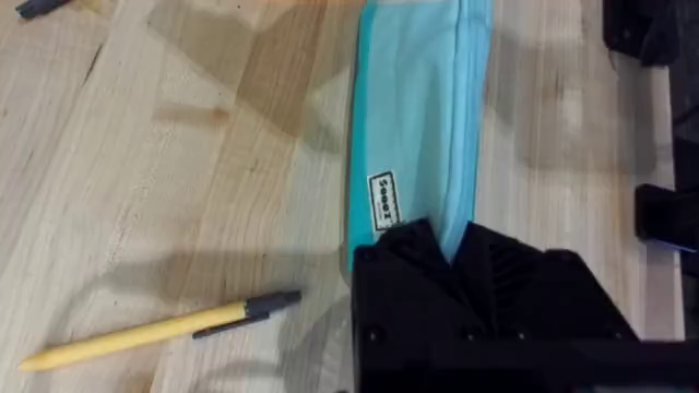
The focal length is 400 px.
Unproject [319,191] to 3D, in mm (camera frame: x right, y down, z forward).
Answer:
(-18, -6, 265)

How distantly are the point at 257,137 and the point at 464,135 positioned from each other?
14.2 cm

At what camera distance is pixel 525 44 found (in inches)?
13.15

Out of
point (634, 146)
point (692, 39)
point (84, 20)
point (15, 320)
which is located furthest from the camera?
point (692, 39)

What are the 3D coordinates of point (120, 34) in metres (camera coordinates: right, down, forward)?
(-0.149, -0.110, 0.263)

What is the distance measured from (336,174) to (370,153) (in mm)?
42

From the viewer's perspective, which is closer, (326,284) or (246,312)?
(246,312)

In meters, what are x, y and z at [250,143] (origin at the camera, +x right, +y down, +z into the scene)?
(-0.063, -0.038, 0.263)

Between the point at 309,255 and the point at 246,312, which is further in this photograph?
the point at 309,255

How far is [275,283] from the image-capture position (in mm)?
245

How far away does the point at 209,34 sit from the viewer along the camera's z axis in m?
0.28

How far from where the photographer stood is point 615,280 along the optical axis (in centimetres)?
29.5

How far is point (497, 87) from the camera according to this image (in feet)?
1.04

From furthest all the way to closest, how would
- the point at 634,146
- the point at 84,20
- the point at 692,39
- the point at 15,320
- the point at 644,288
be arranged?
the point at 692,39
the point at 634,146
the point at 644,288
the point at 84,20
the point at 15,320

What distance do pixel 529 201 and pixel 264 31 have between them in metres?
0.23

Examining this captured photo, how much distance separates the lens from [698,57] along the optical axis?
0.37 meters

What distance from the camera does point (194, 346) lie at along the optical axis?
0.745ft

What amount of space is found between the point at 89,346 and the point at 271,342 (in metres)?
0.10

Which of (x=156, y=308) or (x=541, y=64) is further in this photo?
(x=541, y=64)

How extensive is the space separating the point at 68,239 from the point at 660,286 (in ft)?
1.33

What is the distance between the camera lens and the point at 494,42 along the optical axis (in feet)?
1.08

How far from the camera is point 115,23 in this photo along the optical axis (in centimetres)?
26.4

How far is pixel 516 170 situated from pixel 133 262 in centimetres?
26.8
